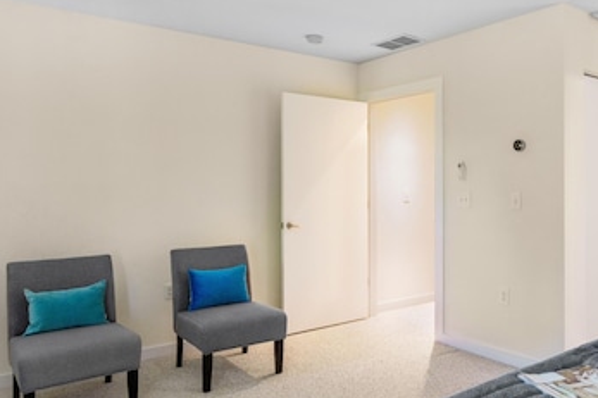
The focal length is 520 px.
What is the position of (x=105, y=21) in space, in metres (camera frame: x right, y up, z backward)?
(-1.31, 1.23, -3.88)

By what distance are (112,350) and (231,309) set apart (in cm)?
85

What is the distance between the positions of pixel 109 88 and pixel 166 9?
2.31 ft

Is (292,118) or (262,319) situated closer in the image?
(262,319)

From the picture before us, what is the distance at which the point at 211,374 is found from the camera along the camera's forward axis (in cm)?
338

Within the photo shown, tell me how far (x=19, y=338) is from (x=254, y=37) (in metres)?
2.64

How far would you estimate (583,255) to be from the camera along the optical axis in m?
3.29

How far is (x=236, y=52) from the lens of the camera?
4.40m

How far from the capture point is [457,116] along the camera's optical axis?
392 cm

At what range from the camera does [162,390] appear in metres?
3.38

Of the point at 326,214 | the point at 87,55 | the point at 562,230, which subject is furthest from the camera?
the point at 326,214

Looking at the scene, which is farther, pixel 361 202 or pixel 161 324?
pixel 361 202

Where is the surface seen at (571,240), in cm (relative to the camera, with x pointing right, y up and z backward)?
(181, -27, -320)

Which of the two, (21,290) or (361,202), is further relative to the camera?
(361,202)

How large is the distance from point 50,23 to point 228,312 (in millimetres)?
2232

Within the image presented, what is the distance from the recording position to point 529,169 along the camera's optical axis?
3.39 m

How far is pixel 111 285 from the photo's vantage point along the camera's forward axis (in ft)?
11.7

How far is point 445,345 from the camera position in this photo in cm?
399

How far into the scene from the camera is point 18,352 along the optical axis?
2.90 m

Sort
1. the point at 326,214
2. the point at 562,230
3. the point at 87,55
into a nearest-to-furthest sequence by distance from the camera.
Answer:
the point at 562,230 → the point at 87,55 → the point at 326,214

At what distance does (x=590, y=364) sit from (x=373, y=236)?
3.42m

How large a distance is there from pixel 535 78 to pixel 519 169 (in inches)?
24.7

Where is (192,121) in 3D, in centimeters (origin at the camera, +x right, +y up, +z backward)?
(-80, 60, -420)
